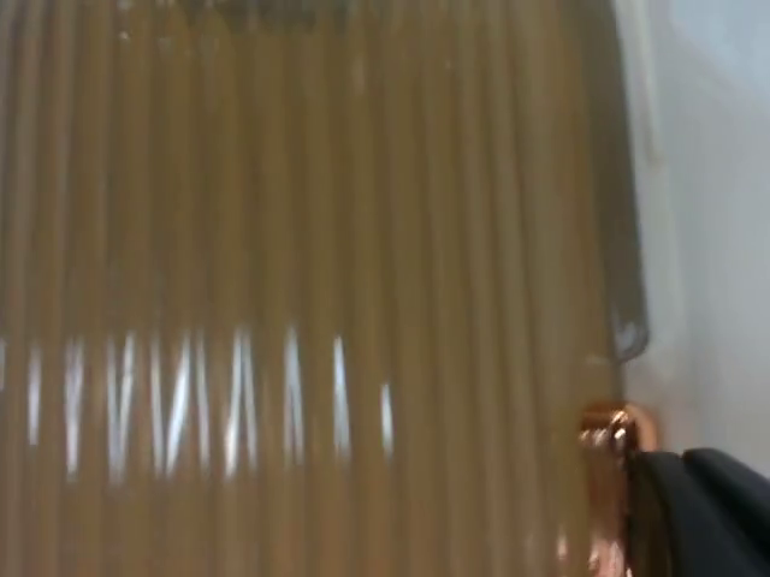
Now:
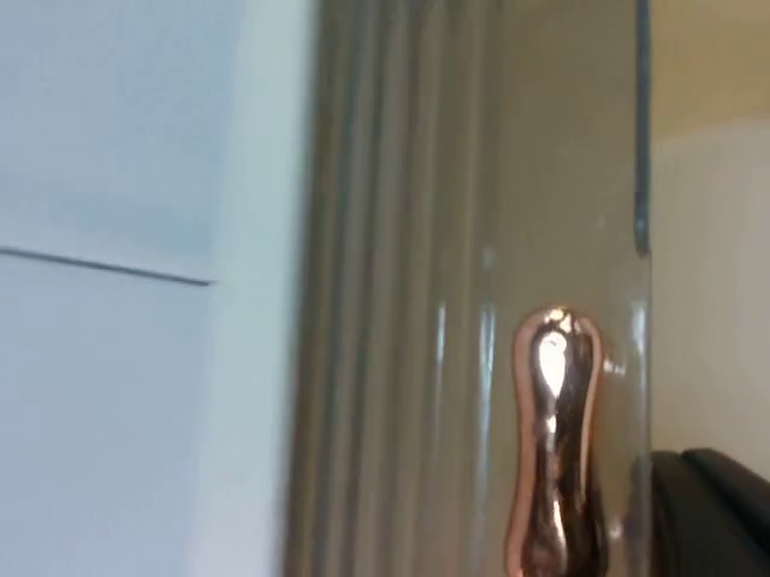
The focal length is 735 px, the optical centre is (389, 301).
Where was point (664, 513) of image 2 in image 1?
on the gripper
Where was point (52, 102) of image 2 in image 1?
out of view
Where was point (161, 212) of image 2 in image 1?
out of view
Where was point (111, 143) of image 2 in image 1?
out of view
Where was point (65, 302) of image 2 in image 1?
out of view
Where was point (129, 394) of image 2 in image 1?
out of view
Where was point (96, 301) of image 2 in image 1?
out of view
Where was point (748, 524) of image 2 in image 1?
on the gripper
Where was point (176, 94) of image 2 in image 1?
out of view
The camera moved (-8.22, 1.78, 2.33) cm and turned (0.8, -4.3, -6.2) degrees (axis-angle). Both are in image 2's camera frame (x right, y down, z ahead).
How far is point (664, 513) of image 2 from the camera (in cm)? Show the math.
In image 1: it moves with the camera, so can't triangulate
Depth ≈ 9.7 cm
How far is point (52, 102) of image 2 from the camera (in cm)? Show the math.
In image 1: out of view, so can't triangulate
Depth ≈ 34.2 cm
